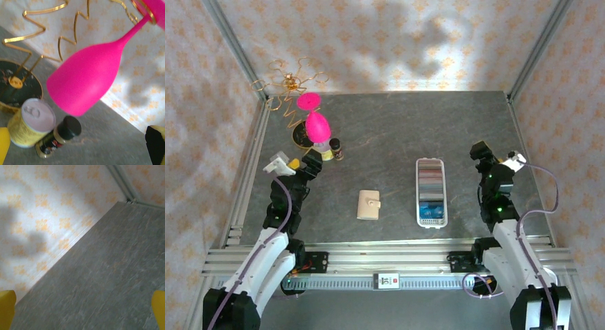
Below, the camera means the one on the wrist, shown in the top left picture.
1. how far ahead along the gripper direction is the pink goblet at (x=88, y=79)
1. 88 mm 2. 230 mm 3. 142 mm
1. 88 mm
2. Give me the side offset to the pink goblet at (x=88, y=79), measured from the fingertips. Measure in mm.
Right: 13 mm
